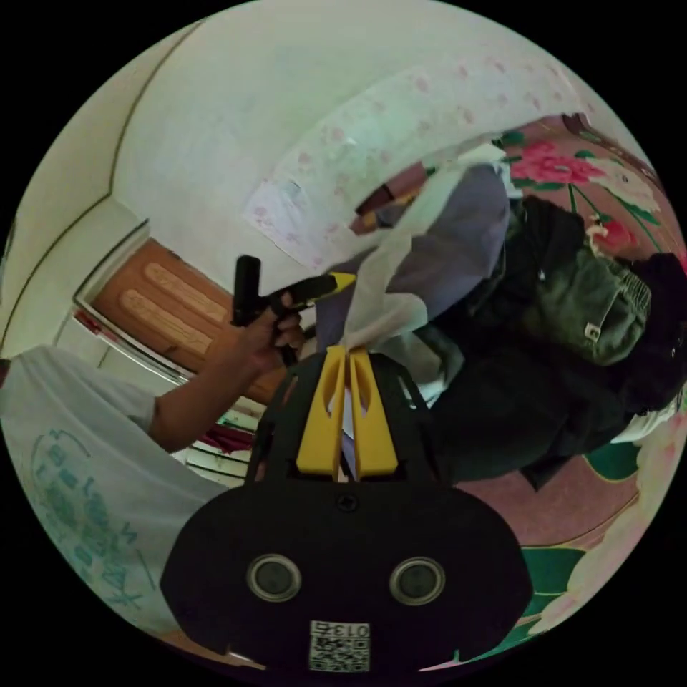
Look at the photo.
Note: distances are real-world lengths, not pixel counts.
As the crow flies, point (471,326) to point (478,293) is 1.8 in.
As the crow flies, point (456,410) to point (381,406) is 8.1 in.
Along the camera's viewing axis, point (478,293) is 9.0 in out.
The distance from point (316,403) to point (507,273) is 12.3 in.
